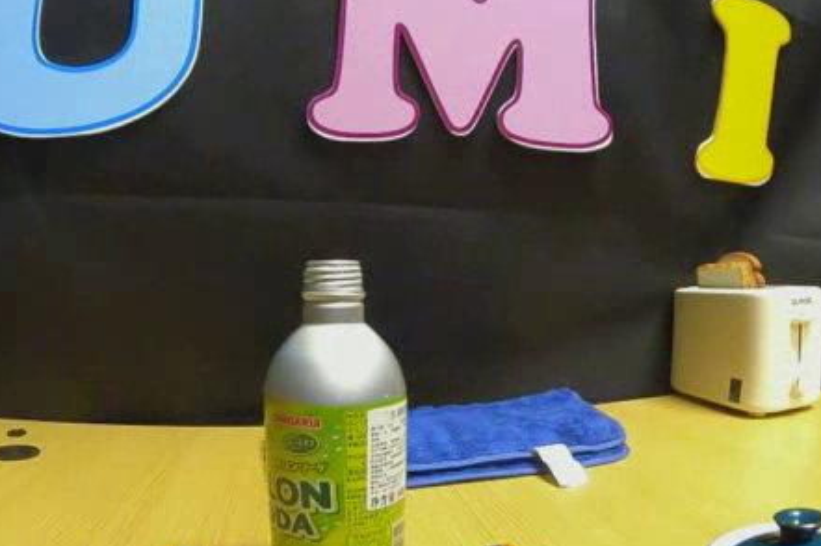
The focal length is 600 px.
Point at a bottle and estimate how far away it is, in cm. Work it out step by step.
Position in the image: (331, 390)
Edges: (264, 447), (405, 450)
Size in the image = sqrt((405 - 264)**2 + (450 - 447)**2) = 141 px
True size ~ 5.6 cm
Depth = focal length * true size / size in the image = 600 * 5.6 / 141 = 23.8 cm
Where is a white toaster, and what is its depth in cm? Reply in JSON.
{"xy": [743, 329], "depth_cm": 63.2}
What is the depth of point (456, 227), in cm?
64.2
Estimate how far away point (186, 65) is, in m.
0.55
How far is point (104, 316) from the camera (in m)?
0.59
